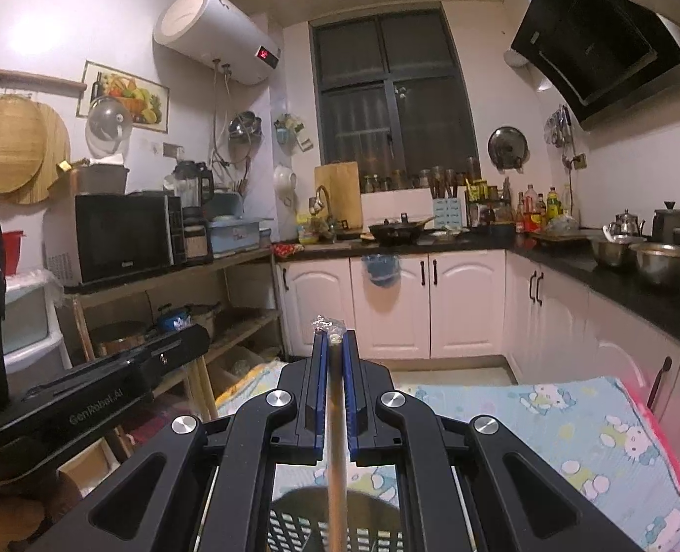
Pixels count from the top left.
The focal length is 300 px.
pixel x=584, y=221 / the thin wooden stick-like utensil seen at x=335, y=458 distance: 183.3 centimeters
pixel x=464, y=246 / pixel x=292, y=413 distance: 149.5 centimeters
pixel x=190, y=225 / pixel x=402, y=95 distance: 179.3 centimeters
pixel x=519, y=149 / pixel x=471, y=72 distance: 66.4 centimeters
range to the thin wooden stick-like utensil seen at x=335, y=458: 11.6 centimeters
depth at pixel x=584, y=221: 127.0 centimeters
